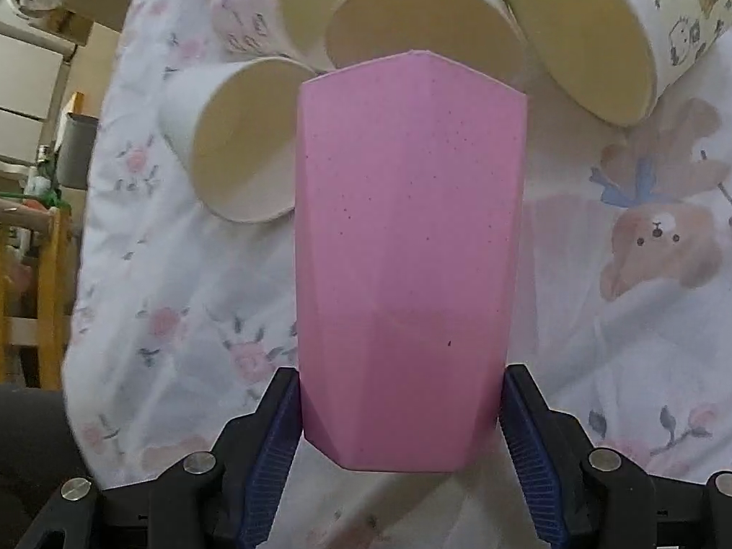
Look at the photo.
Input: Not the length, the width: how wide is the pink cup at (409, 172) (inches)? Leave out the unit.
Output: 2.0
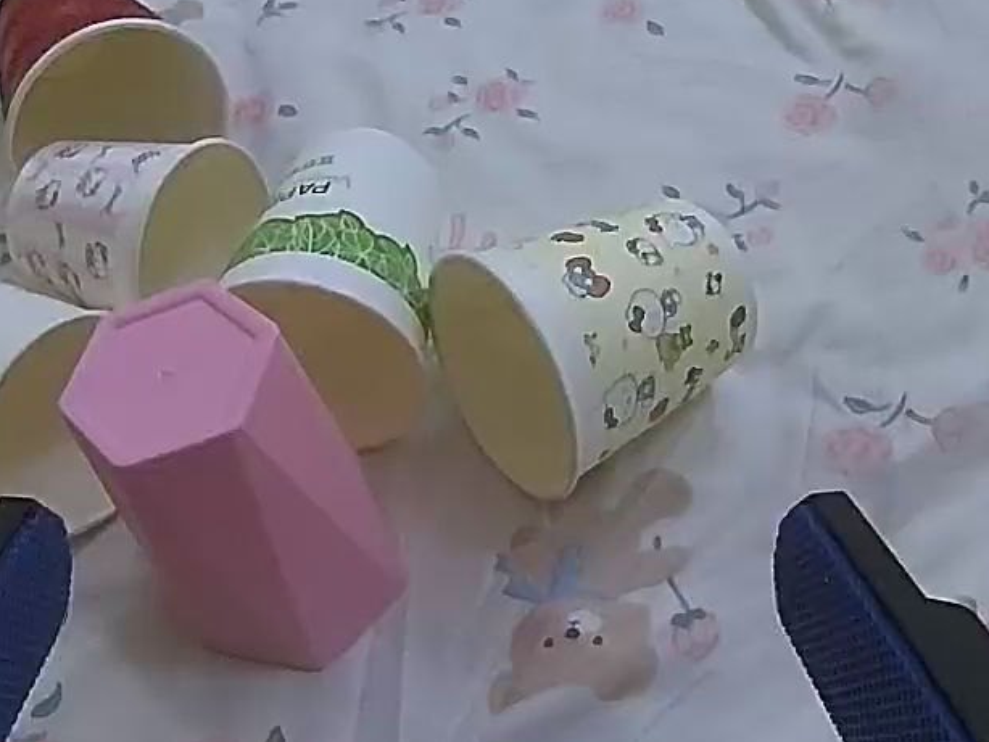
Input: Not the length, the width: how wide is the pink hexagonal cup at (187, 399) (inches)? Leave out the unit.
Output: 2.1
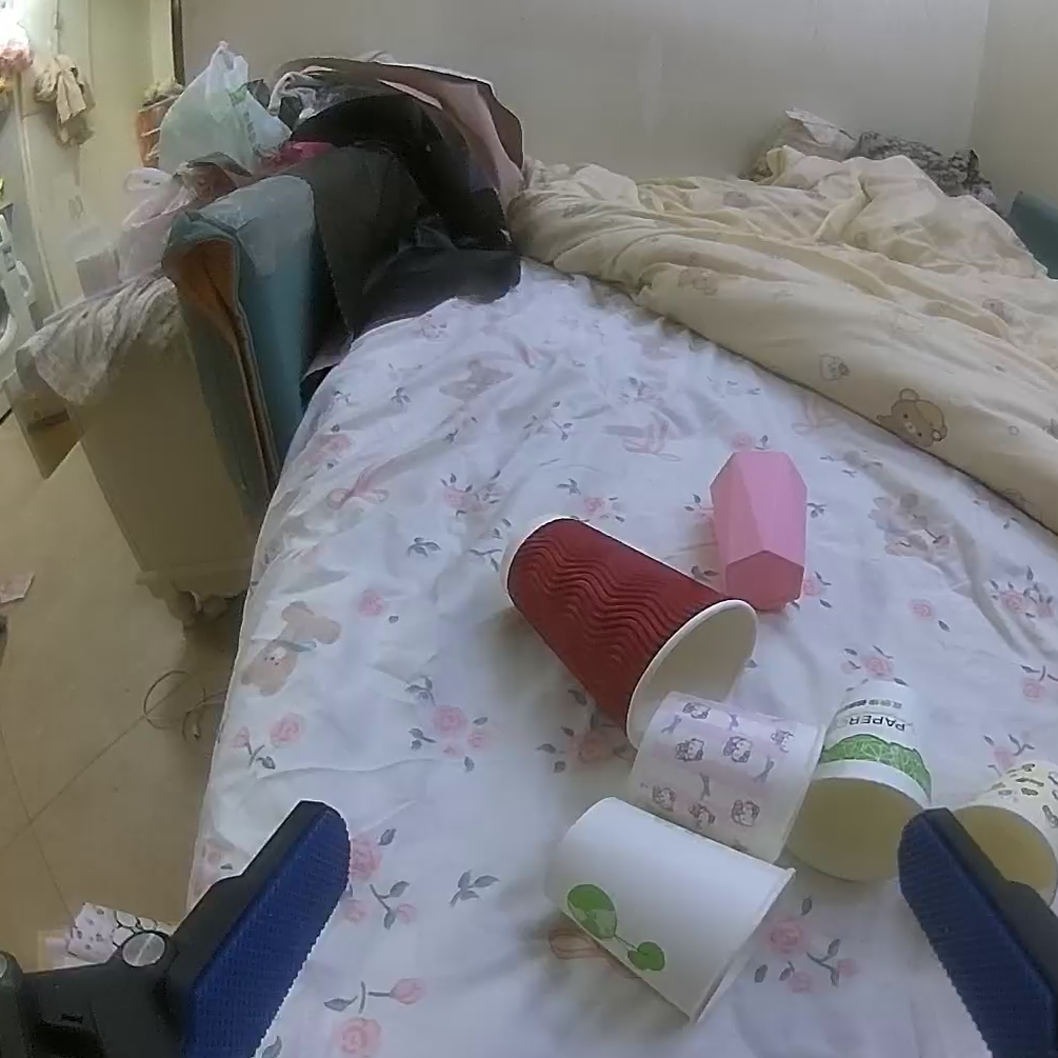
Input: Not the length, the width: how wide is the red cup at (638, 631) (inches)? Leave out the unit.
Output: 2.8
